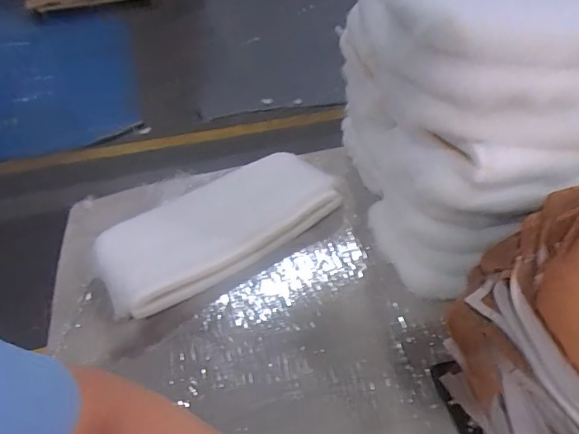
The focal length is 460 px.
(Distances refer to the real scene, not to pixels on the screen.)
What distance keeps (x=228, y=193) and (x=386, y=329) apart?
404 millimetres

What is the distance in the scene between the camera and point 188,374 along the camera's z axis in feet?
2.361

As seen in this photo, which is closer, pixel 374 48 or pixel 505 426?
pixel 505 426

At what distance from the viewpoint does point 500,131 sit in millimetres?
582

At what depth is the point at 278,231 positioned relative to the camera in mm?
880

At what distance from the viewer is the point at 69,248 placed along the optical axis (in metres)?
0.915

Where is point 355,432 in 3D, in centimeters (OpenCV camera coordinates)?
(9.4, 30.9, 66.3)

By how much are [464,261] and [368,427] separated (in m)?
0.294

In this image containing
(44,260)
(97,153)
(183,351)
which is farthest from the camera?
(97,153)

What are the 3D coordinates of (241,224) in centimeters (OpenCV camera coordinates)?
(-9.1, 1.5, 87.0)

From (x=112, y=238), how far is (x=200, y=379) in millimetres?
316

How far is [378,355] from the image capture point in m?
0.744

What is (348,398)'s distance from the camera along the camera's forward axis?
705mm

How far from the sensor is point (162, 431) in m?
0.386

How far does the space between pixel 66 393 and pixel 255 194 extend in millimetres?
622

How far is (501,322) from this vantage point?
54.1cm

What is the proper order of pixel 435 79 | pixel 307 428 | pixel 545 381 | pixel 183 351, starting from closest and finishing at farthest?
pixel 545 381
pixel 435 79
pixel 307 428
pixel 183 351

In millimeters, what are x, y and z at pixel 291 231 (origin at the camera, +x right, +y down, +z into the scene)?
(4, 28, 891)

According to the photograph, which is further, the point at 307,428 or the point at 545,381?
the point at 307,428

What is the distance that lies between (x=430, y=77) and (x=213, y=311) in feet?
1.658

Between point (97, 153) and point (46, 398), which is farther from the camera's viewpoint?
point (97, 153)

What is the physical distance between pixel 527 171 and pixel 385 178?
269 mm

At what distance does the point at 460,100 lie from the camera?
1.851 feet
